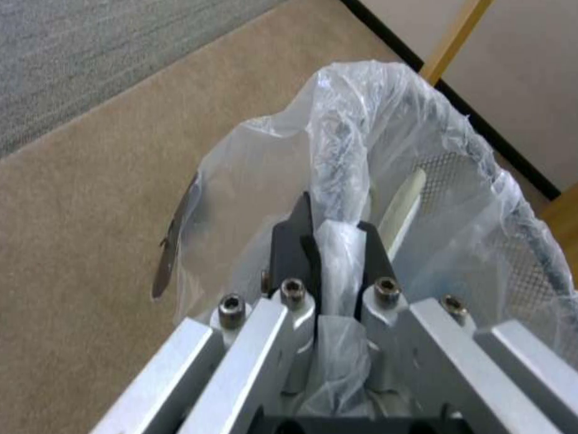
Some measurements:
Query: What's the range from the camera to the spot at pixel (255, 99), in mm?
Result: 786 mm
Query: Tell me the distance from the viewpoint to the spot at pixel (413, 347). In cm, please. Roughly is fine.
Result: 8 cm
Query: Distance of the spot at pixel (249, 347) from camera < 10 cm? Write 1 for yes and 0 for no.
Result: 1
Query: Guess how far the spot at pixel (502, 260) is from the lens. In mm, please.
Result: 202 mm
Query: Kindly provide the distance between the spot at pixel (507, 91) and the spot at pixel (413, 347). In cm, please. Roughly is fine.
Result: 152 cm
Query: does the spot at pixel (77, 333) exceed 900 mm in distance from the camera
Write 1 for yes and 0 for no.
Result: 0
